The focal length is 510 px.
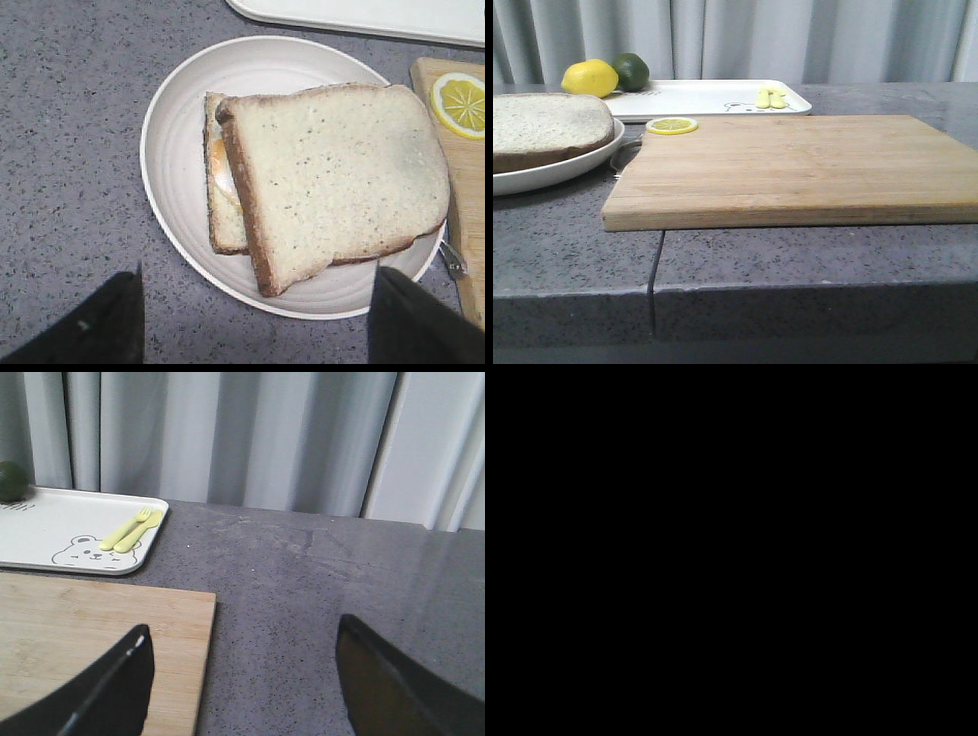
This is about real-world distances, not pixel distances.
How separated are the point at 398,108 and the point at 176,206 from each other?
0.156 m

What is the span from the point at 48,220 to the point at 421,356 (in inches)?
9.77

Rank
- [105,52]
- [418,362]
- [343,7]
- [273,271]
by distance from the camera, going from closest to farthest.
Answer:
[418,362] < [273,271] < [105,52] < [343,7]

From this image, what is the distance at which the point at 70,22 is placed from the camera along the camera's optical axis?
0.360m

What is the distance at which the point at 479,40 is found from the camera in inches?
17.37

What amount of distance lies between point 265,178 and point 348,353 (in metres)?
0.114

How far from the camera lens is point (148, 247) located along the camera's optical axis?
11.73 inches

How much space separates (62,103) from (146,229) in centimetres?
10.0

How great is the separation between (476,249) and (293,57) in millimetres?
182

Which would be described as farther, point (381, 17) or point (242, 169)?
point (381, 17)

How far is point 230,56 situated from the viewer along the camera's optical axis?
0.353 meters

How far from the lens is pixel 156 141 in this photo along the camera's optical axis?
1.026 feet

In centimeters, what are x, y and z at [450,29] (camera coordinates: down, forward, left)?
(-13.6, 45.2, -18.6)

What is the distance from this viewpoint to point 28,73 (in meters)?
0.333

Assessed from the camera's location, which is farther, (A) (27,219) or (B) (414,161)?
(B) (414,161)

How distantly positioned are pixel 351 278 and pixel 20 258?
19.2 centimetres

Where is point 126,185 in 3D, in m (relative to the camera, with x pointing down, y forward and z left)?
(0.002, 0.313, 0.071)

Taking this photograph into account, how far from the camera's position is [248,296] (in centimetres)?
28.1

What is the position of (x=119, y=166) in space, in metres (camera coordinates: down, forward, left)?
(-0.010, 0.318, 0.076)

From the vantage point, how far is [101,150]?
0.320m

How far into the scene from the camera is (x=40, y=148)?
311 mm

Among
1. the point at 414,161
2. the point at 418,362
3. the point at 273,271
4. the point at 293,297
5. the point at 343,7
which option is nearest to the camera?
the point at 418,362

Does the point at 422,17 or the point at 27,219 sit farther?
the point at 422,17
